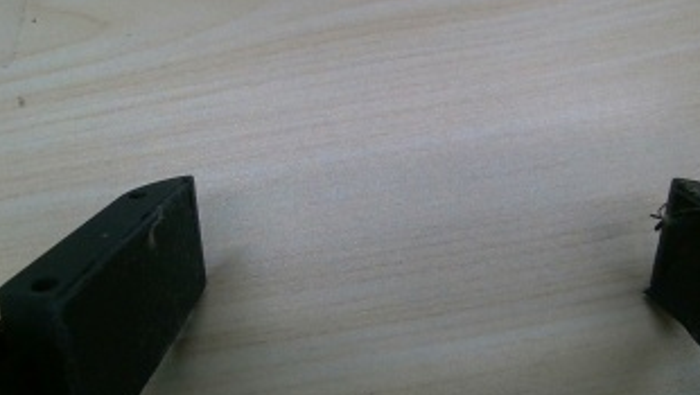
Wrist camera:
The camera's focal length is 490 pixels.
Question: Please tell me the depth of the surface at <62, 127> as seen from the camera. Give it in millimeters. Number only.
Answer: 125

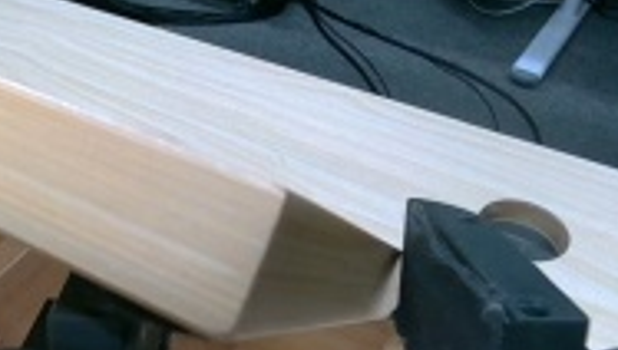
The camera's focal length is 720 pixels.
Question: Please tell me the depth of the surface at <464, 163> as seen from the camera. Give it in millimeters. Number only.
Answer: 460

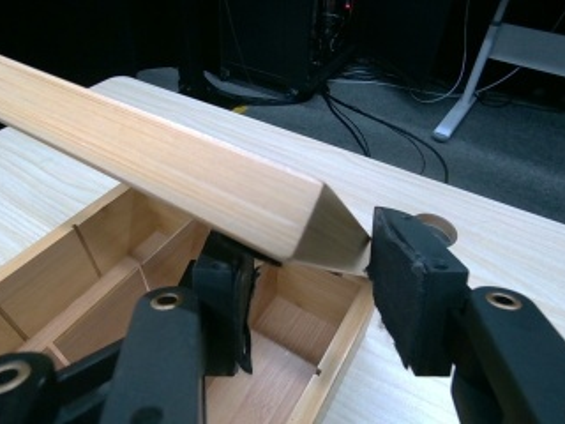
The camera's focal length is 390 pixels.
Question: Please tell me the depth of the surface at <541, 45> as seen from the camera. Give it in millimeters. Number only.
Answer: 1582

